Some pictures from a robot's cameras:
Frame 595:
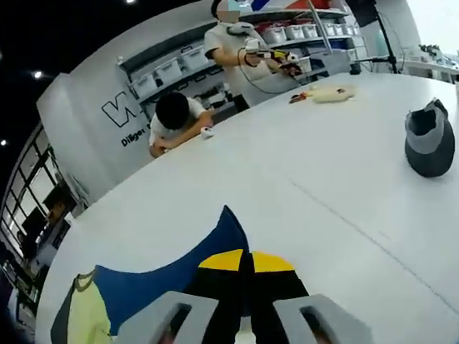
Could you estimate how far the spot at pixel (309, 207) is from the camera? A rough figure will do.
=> The camera is 239 millimetres from the spot at pixel (309, 207).
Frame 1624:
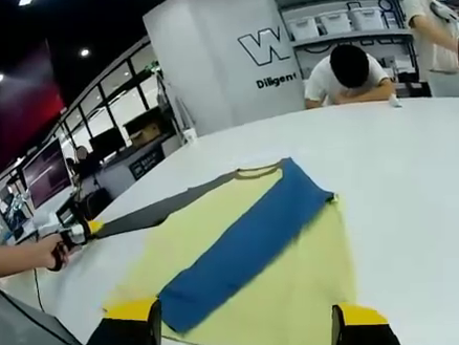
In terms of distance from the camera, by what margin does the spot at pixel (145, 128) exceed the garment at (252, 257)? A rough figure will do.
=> Approximately 2367 millimetres.
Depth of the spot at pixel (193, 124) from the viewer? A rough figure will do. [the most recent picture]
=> Approximately 2898 millimetres.
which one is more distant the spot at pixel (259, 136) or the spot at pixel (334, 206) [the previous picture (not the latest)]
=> The spot at pixel (259, 136), by depth.
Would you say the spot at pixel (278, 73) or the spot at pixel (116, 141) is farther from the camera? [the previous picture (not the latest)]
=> It's the spot at pixel (116, 141).
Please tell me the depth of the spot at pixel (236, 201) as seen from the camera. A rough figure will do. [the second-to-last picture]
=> Roughly 330 millimetres.
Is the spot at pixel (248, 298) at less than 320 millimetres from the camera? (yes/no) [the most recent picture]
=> yes
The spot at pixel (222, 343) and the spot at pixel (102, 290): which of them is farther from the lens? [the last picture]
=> The spot at pixel (102, 290) is further.
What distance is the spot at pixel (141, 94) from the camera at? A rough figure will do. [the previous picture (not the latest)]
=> Depth: 1785 millimetres.
